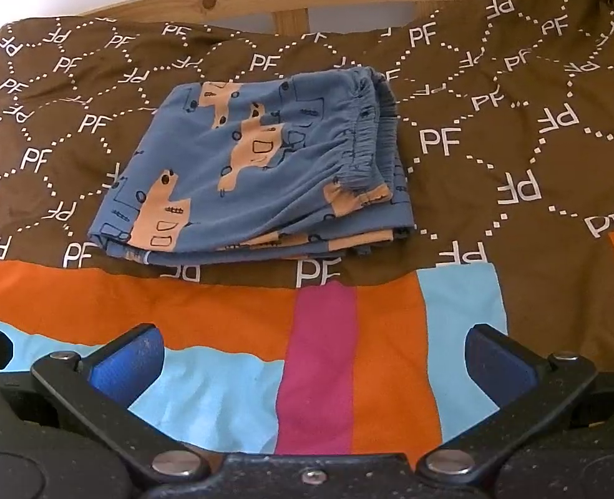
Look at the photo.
Q1. I want to know how far point (x=460, y=400) is from the camera.
1) 28 millimetres 2) 104 millimetres 3) 203 millimetres 4) 54 millimetres
A1. 3

Q2. Looking at this photo, what's the depth of point (x=291, y=135)?
1) 345 millimetres 2) 223 millimetres
A2. 1

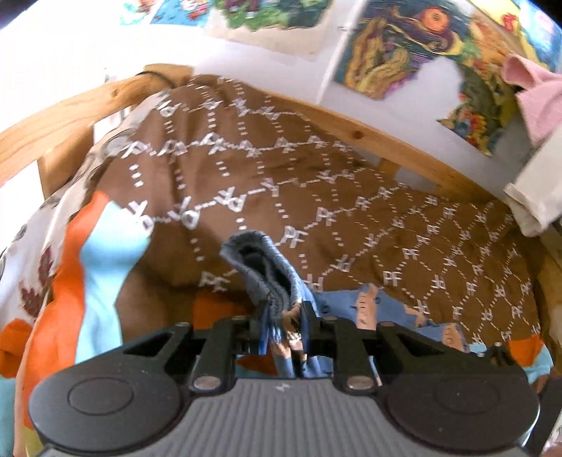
Q3. I want to know how far point (x=354, y=411) is from the camera.
1) 48 millimetres 2) 25 millimetres 3) 13 millimetres 4) 7 millimetres
A3. 1

Q4. Looking at this photo, what's the depth of point (x=463, y=142)?
1) 275 millimetres 2) 2243 millimetres 3) 554 millimetres 4) 1115 millimetres
A4. 3

